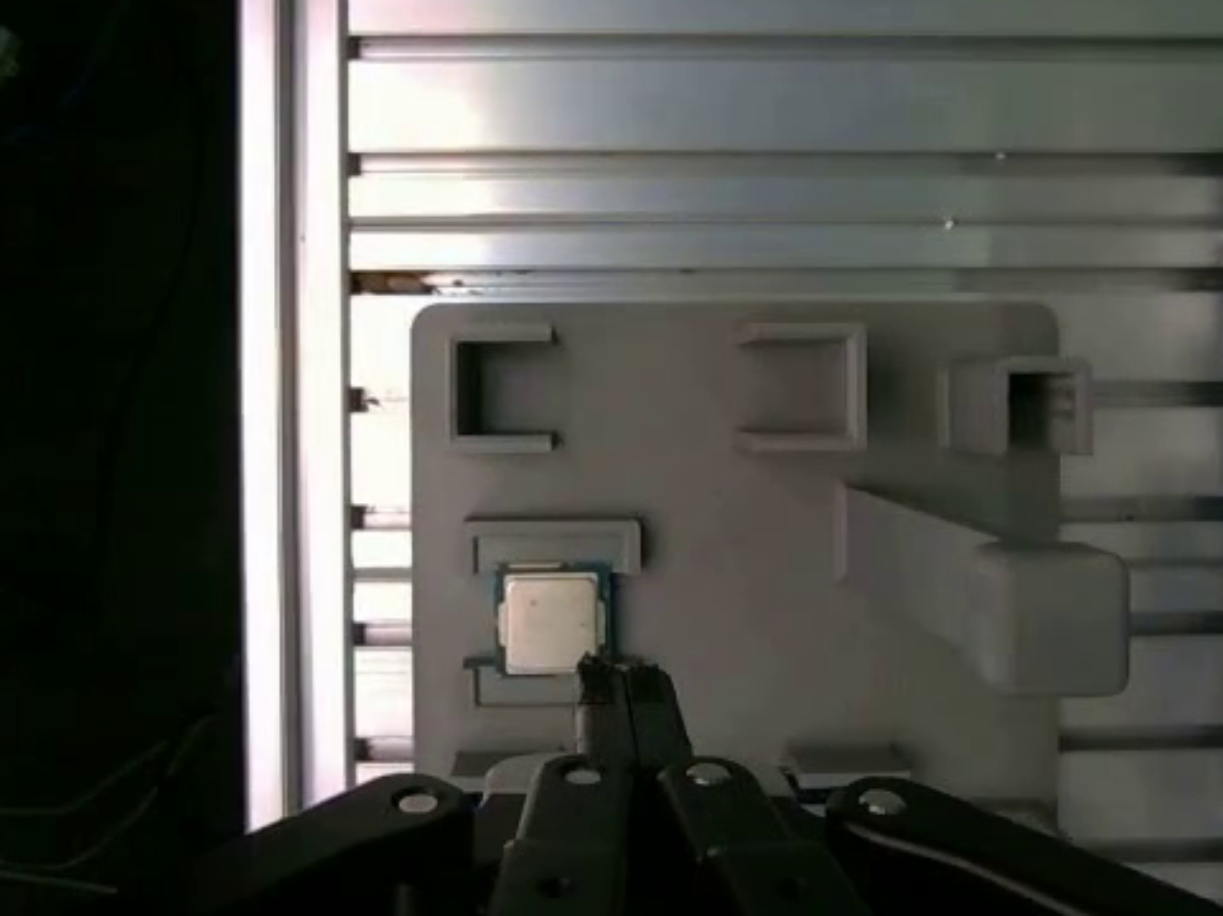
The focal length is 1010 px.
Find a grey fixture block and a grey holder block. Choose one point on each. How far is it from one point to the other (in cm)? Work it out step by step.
Grey fixture block: pixel (847, 337), depth ≈ 30.0 cm
Grey holder block: pixel (1033, 611), depth ≈ 19.8 cm
Difference across the image ≈ 6.0 cm
Depth difference = 30.0 − 19.8 = 10.2 cm
Total distance = √(difference across the image² + depth difference²) = √(6.0² + 10.2²) = 11.8 cm
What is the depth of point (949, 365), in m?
0.336
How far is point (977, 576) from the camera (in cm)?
20.5
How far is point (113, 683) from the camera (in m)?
1.184
